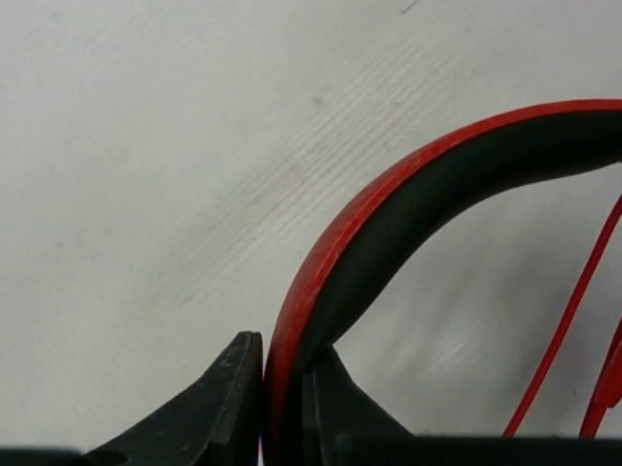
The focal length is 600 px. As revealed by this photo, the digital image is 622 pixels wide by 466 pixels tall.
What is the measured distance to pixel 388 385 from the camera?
0.897 feet

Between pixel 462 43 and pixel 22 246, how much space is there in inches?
8.89

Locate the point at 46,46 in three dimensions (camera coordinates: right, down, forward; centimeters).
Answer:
(-12.3, -8.6, 28.2)

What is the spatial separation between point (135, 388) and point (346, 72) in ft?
0.579

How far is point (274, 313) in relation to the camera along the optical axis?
27.4 centimetres

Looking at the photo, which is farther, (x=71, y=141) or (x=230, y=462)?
(x=71, y=141)

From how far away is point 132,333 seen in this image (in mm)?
272

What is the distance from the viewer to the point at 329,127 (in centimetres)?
28.2

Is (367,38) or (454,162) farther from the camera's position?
(367,38)

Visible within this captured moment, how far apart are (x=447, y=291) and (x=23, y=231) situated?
0.198 m

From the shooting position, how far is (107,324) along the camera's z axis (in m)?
0.272

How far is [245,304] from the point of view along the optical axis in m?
0.275

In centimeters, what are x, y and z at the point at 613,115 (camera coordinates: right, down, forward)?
(6.8, -2.6, 13.6)

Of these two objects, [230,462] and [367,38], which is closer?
[230,462]

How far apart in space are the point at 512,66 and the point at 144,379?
0.740ft

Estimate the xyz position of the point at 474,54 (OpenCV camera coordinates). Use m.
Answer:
(0.077, -0.083, 0.287)

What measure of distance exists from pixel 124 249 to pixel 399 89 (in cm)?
14.8

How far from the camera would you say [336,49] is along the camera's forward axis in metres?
0.285

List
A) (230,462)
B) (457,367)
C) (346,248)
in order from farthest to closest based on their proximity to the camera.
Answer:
(457,367) → (346,248) → (230,462)

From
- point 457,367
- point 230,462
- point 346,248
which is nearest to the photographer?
point 230,462

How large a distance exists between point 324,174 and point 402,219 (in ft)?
0.505

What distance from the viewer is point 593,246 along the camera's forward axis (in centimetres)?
28.1

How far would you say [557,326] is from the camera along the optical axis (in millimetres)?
278
